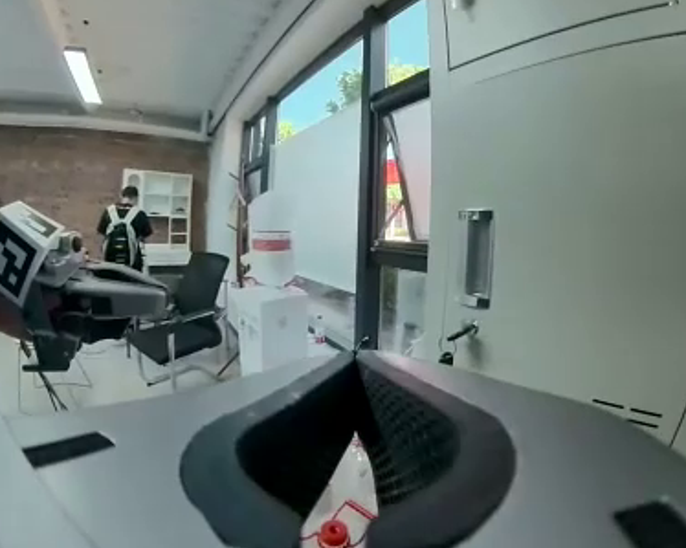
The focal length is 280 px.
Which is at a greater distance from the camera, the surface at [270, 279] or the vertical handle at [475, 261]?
The more distant is the surface at [270, 279].

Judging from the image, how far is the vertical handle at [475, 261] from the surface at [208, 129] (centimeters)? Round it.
That's roughly 502 cm.

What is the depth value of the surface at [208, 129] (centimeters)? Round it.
It's 398 cm away.

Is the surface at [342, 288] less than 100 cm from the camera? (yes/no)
No.

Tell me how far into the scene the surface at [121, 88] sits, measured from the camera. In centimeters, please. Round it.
It's about 264 cm away.

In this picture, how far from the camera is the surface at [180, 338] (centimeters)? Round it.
175 cm from the camera.

